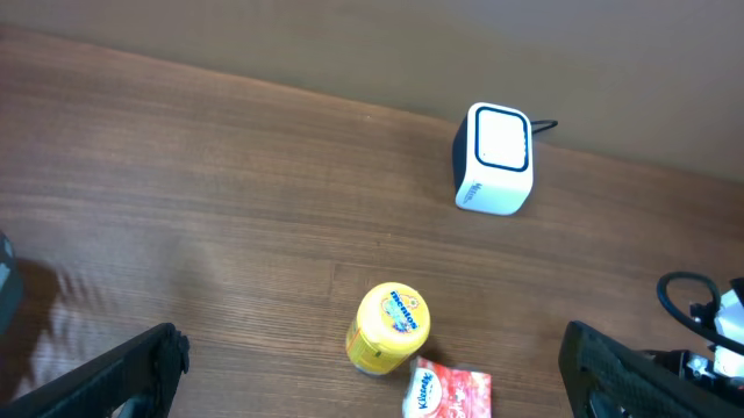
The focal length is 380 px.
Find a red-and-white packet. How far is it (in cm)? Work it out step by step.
Location: (448, 394)
Opposite edges: (409, 387), (491, 387)
Span in the image = 491 - 409 = 82 px
Actual span: about 7.4 cm
Distance = focal length * actual span / span in the image = 380 * 7.4 / 82 = 34.3 cm
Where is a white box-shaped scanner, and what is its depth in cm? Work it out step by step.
Location: (492, 146)
Opposite edges: (492, 105), (492, 213)
Span in the image = 213 - 105 = 108 px
Actual span: about 13.9 cm
Distance = focal length * actual span / span in the image = 380 * 13.9 / 108 = 48.9 cm
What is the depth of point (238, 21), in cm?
50.3
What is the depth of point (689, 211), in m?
0.59
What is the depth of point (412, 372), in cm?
34.1
